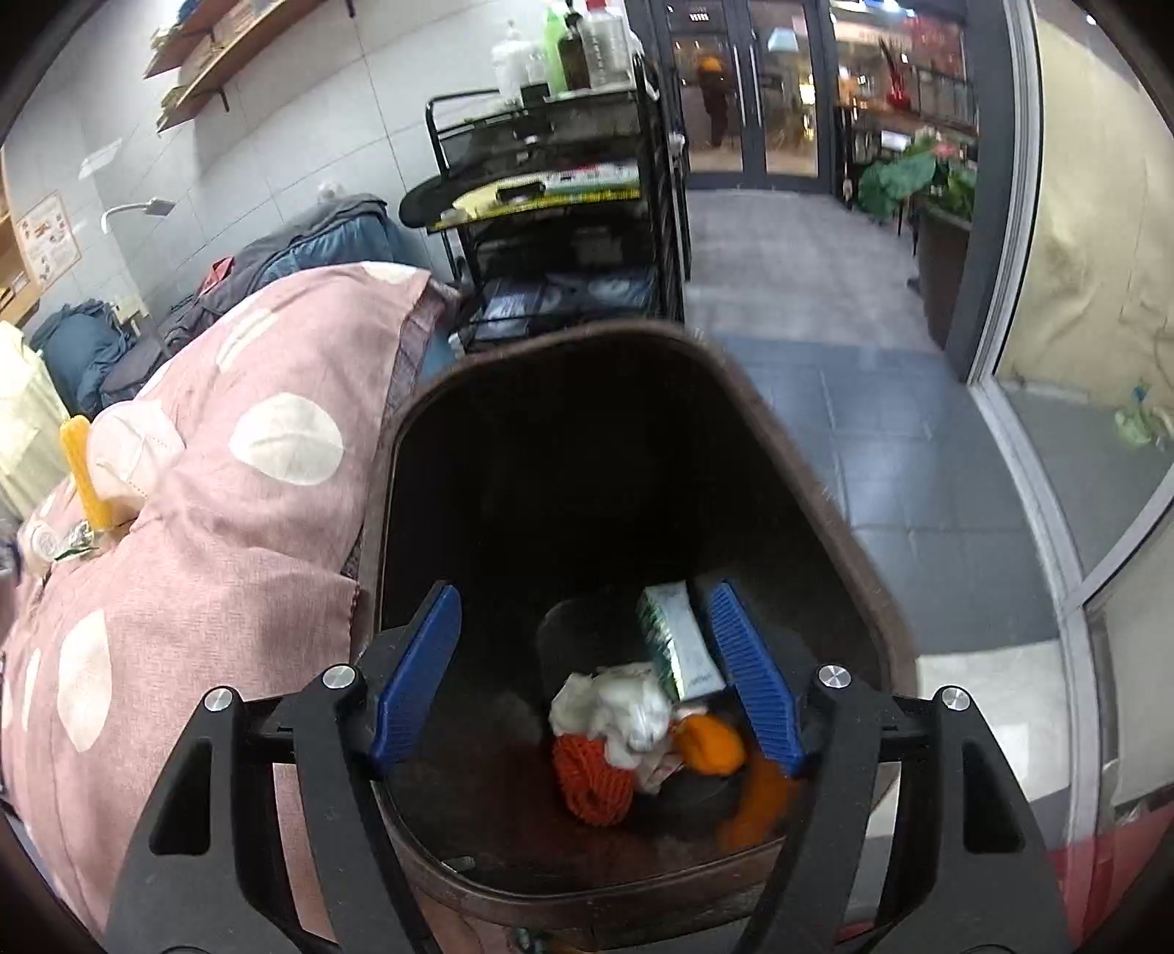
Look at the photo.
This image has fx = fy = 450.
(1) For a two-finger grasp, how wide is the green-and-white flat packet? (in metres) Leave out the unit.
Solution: 0.052
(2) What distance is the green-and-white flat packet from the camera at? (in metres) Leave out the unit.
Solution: 0.389
